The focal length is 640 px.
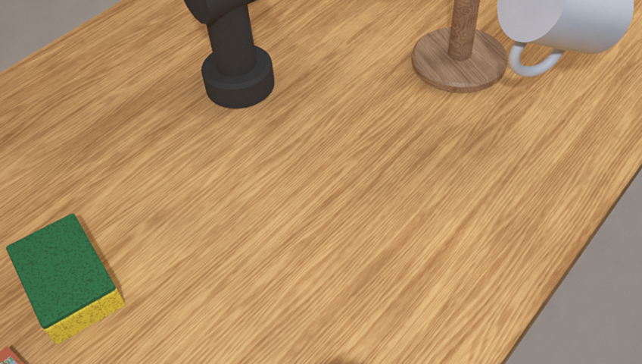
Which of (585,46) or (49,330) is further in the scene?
(585,46)

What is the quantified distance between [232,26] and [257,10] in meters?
0.192

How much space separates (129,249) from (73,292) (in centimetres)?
7.5

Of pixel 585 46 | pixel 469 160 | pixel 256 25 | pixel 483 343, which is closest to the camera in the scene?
pixel 483 343

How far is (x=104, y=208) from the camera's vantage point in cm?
61.5

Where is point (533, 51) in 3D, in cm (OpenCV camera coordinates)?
(24.3, -14.9, 73.2)

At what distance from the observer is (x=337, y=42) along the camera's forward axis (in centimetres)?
76.2

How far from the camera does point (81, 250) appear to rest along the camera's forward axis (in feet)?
1.782

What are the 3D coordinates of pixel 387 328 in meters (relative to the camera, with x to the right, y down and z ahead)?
(0.053, 0.118, 0.517)

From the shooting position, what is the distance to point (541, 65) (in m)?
0.604

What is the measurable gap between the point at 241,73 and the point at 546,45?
0.305 metres

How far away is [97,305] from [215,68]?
0.936 feet

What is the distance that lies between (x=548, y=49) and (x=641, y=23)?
125 millimetres

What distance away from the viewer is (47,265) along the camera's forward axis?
1.757 ft

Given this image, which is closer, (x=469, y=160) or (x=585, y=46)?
(x=585, y=46)

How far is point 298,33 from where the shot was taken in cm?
77.7

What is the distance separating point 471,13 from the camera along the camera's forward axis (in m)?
0.659

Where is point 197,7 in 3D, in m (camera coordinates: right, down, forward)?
(-0.118, -0.166, 0.611)

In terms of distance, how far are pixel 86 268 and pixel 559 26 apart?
43.5 cm

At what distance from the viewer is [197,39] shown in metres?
0.780

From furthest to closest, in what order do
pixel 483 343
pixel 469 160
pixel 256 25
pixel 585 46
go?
pixel 256 25
pixel 469 160
pixel 585 46
pixel 483 343

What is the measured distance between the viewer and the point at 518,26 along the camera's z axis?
54.6cm
